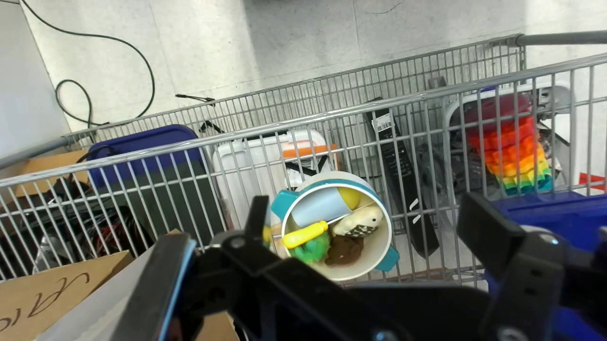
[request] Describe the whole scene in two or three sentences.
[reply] A wire shopping cart stands on a pale floor, holding several bins and assorted items. A round white container with teal handles holds small colourful objects, and a rainbow-coloured item sits in a clear bin to the right. Dark gripper parts show along the bottom, and a black cable lies on the floor at the upper left.
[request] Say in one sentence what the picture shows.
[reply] A robot gripper is positioned over a wire cart filled with bins and a round container of colourful small objects.
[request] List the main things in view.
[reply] wire cart, round white container, colourful small objects, plastic bins, rainbow-coloured item, cardboard box, black cable, gripper
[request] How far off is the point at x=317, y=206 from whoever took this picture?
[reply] 0.411 meters
